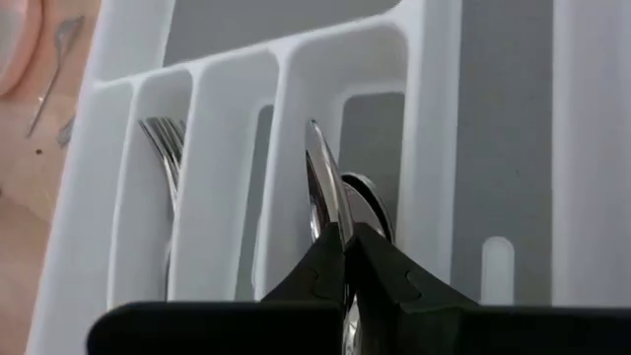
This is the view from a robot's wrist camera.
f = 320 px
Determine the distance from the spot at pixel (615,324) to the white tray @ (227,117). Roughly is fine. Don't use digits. Eighteen centimetres.
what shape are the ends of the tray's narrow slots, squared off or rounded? Squared with rounded corners
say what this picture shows A black gripper is over a white cutlery tray, at a slot holding shiny metal utensils.
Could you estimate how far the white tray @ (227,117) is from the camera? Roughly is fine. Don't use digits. Eighteen centimetres.
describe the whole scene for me A white divided cutlery tray fills most of the view, with forks in one slot and shiny rounded metal utensils in another, where a dark gripper reaches in. Left of the tray is a tan surface with a fork lying on it and part of a pinkish rounded item at the corner.
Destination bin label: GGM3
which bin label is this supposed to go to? GGM3
